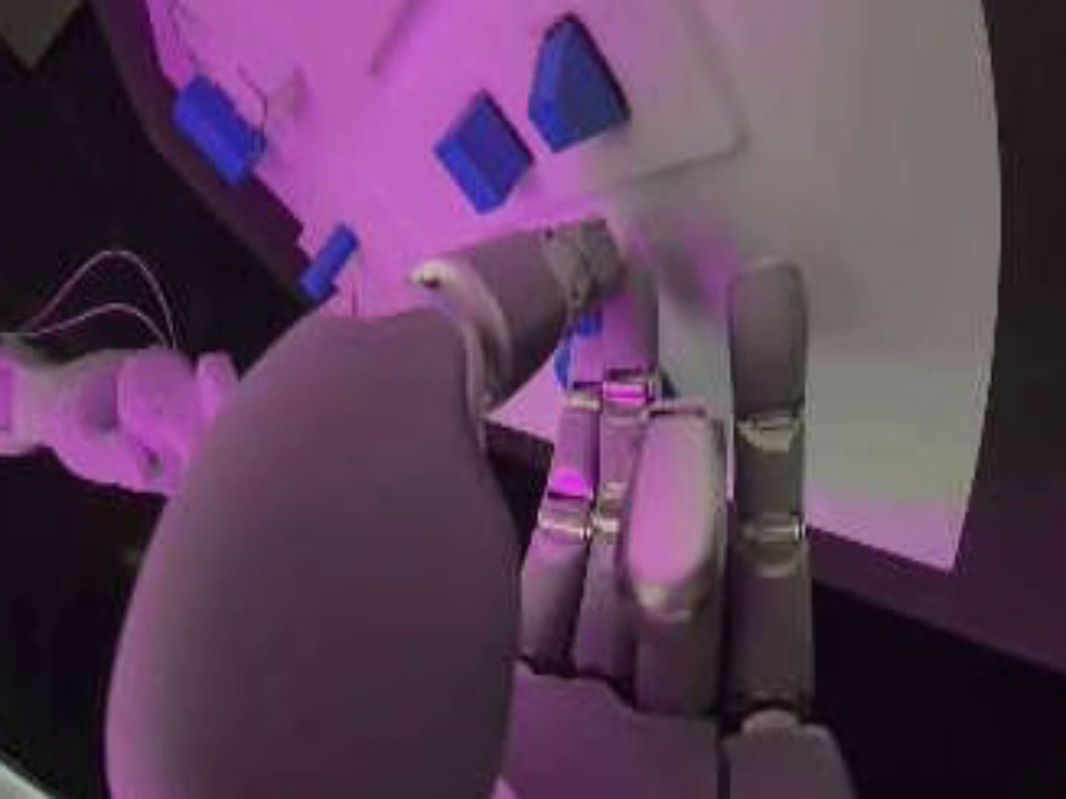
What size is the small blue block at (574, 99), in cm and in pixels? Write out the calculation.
Physical size ≈ 2.0 cm
Endpoints: (545, 42), (592, 135)
Apparent size = √((592 - 545)² + (135 - 42)²) = 104 px
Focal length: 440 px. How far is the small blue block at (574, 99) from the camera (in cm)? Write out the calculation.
Distance from the camera = focal length · physical size / apparent size = 440 · 2.0 / 104 = 8.5 cm
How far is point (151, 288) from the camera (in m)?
0.552
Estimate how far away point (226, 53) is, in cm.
15.3
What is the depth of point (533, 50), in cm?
9.4
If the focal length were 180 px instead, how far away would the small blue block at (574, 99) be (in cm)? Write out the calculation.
Distance from the camera = focal length · physical size / apparent size = 180 · 2.0 / 104 = 3.5 cm
